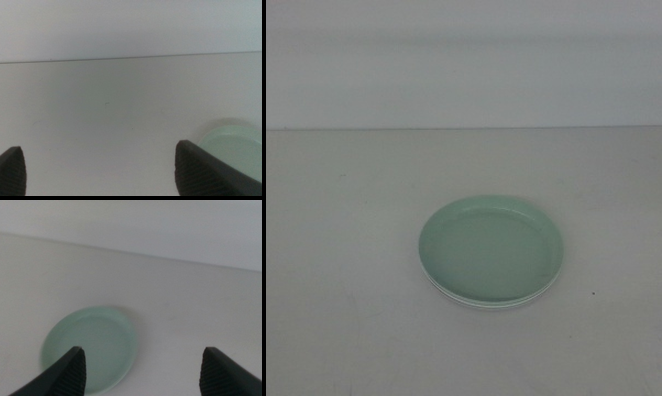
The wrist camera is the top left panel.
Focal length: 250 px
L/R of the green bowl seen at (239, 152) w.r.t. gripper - right
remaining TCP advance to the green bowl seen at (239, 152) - 28.6 centimeters
